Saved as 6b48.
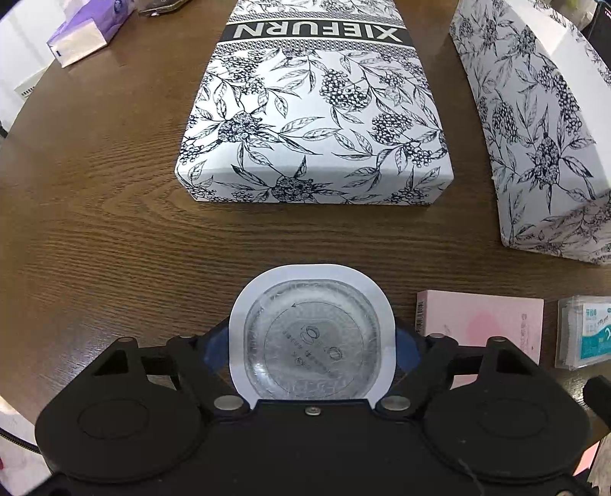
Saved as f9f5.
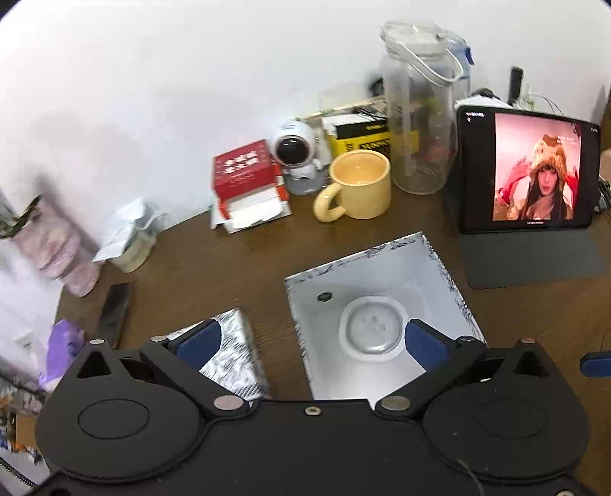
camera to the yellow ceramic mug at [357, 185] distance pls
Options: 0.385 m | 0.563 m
0.385 m

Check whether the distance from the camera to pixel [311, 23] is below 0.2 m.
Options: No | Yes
No

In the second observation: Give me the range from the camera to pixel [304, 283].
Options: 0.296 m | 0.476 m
0.296 m

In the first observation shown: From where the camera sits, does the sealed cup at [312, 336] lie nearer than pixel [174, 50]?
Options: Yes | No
Yes

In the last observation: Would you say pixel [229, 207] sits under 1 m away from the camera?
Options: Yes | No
Yes

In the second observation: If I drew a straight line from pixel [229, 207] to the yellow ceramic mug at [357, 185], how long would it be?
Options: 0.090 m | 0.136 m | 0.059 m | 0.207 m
0.207 m

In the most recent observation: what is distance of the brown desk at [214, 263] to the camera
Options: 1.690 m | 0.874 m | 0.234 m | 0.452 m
0.452 m

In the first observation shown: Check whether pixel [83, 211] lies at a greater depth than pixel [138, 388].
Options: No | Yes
Yes

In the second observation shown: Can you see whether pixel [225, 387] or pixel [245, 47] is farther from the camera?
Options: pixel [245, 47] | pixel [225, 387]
pixel [245, 47]

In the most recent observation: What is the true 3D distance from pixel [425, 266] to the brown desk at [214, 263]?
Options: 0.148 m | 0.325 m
0.325 m

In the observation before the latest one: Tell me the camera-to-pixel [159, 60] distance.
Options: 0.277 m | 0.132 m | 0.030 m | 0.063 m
0.277 m

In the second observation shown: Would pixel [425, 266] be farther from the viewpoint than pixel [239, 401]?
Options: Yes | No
Yes

